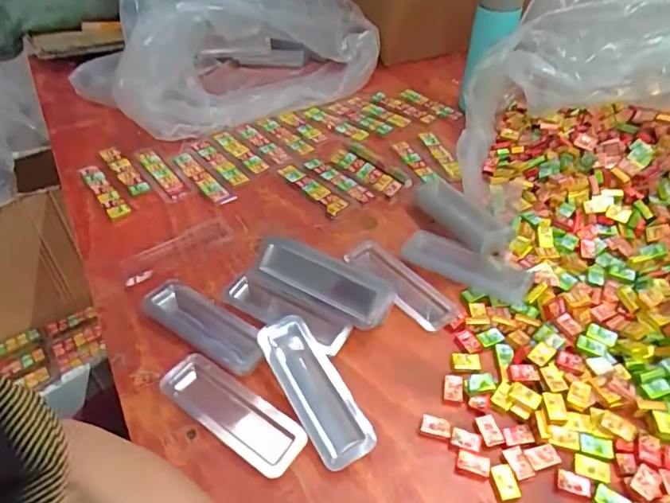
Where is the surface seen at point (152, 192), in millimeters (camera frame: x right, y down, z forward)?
(-240, -78, 648)

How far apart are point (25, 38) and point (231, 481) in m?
1.056

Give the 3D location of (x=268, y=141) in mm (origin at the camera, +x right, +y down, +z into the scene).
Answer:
(-99, -165, 739)

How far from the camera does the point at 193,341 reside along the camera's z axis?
1.576 ft

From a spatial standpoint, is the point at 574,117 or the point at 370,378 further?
the point at 574,117

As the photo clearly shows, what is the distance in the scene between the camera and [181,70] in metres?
0.727

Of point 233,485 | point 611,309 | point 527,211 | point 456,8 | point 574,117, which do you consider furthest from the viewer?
point 456,8

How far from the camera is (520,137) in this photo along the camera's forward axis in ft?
2.368

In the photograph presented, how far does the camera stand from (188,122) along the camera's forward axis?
733 millimetres

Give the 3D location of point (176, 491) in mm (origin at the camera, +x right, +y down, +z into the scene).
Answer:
(-98, 148, 305)

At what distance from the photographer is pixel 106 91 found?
31.80 inches

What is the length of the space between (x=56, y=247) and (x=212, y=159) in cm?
35.4

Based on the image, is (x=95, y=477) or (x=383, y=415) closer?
(x=95, y=477)

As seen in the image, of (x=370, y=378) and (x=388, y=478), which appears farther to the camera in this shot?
(x=370, y=378)

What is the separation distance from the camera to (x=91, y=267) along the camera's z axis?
57.6 centimetres

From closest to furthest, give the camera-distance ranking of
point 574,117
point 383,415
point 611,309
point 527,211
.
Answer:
point 383,415 → point 611,309 → point 527,211 → point 574,117

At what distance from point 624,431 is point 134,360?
0.442 m

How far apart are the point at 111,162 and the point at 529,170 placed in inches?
22.82

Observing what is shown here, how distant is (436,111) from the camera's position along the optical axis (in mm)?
818

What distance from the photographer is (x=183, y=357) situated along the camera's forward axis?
46.8cm

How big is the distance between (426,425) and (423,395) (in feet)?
0.102

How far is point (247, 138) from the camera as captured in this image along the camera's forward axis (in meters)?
0.736

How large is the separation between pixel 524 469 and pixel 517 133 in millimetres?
496
